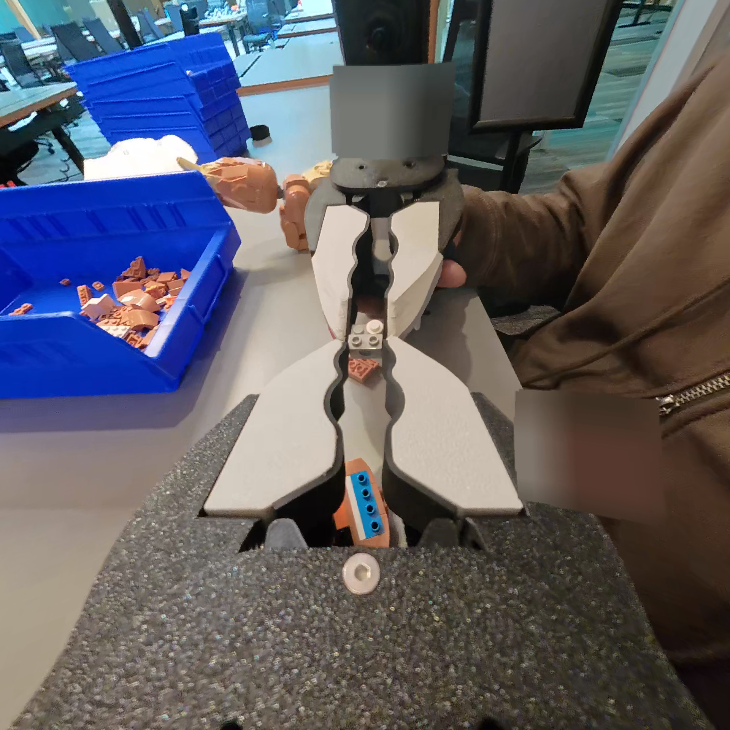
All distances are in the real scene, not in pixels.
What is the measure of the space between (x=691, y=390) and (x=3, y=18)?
24.907 feet

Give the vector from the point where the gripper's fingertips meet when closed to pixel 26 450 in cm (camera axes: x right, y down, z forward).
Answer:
(-26.5, 7.7, 9.6)

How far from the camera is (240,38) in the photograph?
462.4 centimetres

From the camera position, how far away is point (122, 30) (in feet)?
3.302

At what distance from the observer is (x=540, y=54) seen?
0.612 m

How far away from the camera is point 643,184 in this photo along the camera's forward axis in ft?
0.746

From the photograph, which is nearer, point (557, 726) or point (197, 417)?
point (557, 726)

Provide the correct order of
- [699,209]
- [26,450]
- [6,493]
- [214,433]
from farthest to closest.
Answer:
[26,450] → [6,493] → [699,209] → [214,433]

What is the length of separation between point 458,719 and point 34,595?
26.5 cm

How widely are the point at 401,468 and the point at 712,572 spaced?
0.213m

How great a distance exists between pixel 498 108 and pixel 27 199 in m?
0.857

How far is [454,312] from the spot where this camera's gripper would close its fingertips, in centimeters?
17.9

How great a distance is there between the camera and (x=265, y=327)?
30.5 cm

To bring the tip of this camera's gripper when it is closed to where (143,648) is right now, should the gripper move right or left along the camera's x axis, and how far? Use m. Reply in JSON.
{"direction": "left", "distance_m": 0.029}

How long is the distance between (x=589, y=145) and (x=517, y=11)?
256.7cm

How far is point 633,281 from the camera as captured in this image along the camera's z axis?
0.207 meters

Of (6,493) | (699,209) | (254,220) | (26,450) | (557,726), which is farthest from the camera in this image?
(254,220)

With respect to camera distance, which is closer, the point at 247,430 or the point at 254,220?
the point at 247,430

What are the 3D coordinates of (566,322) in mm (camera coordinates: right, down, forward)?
(175, -36, 266)

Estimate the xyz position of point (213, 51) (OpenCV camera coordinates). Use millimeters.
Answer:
(-374, -771, 754)

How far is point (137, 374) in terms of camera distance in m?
0.234

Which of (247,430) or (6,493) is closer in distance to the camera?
(247,430)

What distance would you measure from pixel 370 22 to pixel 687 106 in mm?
231

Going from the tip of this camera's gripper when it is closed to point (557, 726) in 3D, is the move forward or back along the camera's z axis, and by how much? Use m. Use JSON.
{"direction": "back", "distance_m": 0.108}

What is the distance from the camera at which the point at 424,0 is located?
0.437 ft

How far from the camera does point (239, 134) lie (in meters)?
0.832

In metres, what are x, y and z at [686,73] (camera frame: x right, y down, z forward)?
(1.537, -1.391, 1.464)
